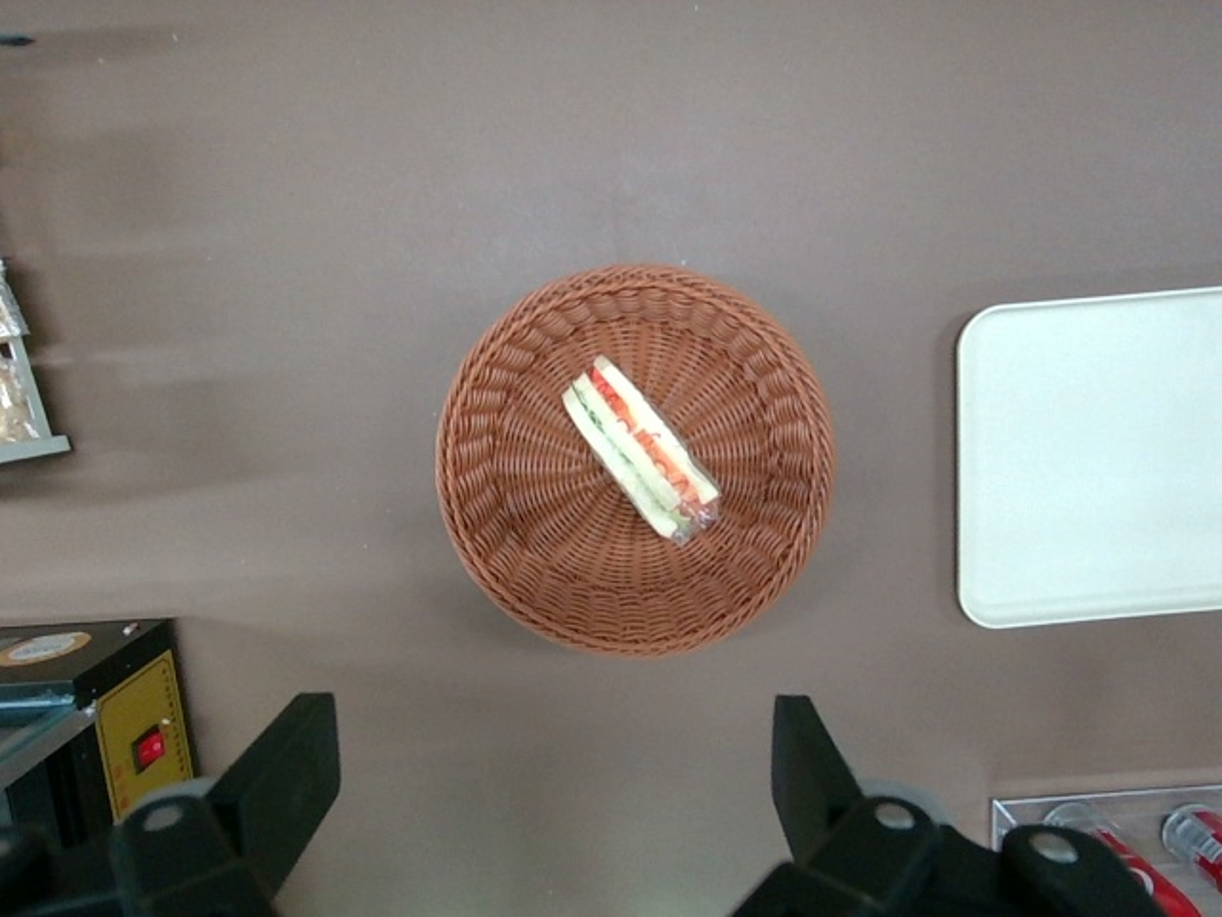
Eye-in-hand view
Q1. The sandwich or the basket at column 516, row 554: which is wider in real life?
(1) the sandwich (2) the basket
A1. 2

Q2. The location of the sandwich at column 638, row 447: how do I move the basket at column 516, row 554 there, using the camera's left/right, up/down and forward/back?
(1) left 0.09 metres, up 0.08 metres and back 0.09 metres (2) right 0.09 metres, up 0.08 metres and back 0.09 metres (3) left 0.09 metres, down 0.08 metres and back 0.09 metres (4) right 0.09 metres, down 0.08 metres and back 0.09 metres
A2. 2

